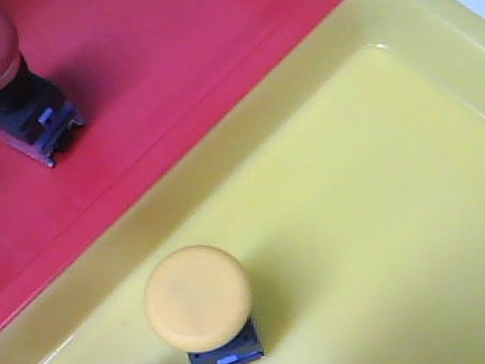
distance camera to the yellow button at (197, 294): 232 mm
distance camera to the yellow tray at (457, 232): 309 mm
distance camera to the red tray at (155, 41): 353 mm
